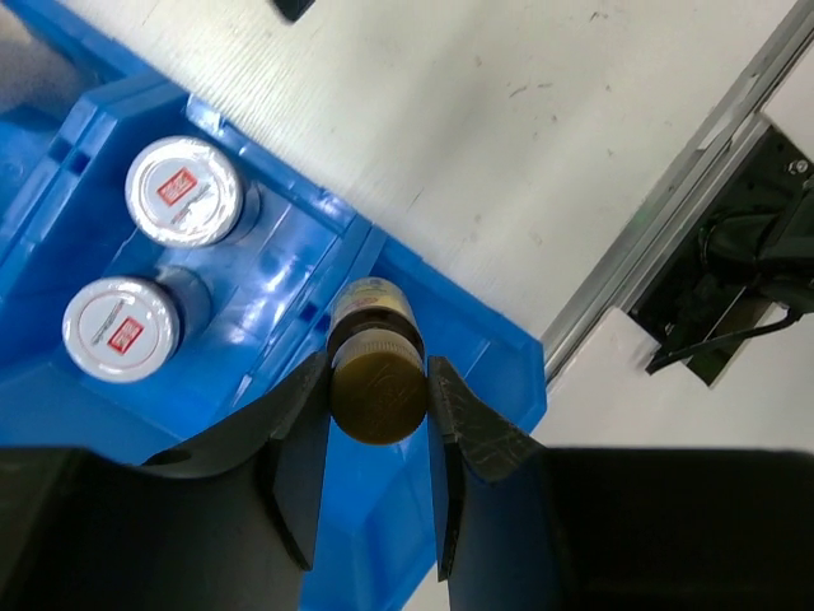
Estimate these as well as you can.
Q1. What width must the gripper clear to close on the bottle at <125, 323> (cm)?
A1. 5.8 cm, roughly.

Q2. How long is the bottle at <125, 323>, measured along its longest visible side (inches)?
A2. Best guess, 3.7 in.

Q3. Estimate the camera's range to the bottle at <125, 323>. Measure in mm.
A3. The camera is 282 mm from the bottle at <125, 323>.

